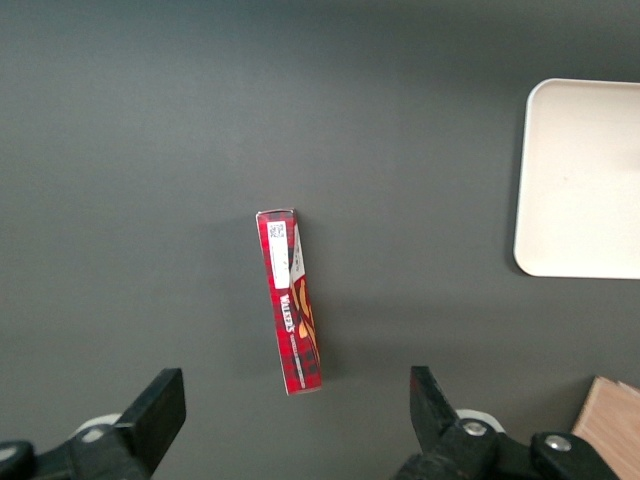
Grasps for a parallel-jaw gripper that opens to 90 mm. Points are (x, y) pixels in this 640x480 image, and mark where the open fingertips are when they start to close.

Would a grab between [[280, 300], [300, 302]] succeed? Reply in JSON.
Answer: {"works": false, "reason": "too_narrow"}

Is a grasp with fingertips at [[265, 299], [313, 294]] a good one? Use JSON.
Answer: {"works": true}

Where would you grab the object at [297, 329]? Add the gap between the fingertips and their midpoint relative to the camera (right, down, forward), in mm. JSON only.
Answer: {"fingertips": [[265, 306], [315, 299]], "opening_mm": 64, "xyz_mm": [-41, 74, 494]}

